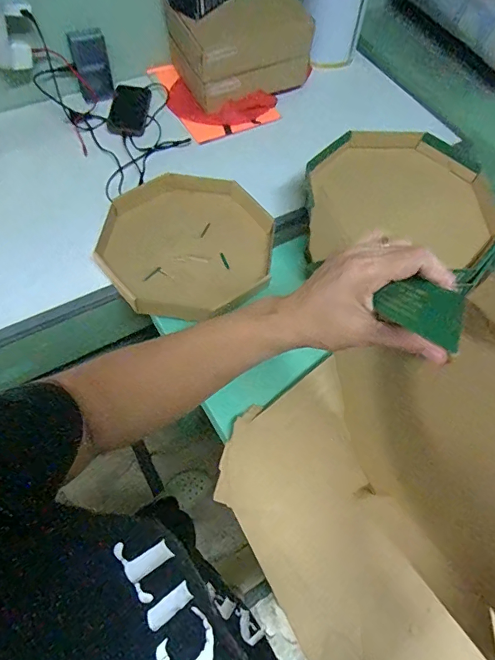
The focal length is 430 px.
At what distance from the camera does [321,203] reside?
77.7 cm

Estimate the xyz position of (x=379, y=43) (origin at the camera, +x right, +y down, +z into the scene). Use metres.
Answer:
(0.376, -0.819, 1.219)

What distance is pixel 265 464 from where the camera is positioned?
59.4cm

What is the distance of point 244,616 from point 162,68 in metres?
1.137

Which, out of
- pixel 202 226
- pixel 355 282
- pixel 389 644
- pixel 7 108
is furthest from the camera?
pixel 7 108

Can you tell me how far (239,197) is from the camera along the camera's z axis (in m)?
0.805

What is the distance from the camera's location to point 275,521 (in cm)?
56.8

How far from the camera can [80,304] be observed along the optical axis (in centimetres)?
72.1

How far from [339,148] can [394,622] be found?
28.22 inches

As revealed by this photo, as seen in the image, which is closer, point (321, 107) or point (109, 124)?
point (109, 124)

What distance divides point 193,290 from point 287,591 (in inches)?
18.82

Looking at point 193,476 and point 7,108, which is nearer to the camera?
point 7,108

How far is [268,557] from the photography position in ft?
1.818

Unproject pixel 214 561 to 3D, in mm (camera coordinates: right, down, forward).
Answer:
(-89, 637, 1173)

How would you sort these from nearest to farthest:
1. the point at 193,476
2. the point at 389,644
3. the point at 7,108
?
the point at 389,644, the point at 7,108, the point at 193,476

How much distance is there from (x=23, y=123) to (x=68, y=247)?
0.292 meters

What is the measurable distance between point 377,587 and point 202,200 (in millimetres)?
684

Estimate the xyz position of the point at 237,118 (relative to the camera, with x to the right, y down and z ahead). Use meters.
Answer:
(-0.023, -0.478, 0.967)

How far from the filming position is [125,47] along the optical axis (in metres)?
0.956

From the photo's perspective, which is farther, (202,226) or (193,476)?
(193,476)

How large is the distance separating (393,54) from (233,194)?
0.805 meters

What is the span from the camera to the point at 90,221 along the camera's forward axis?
2.864 ft

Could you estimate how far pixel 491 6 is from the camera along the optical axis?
3.288 feet
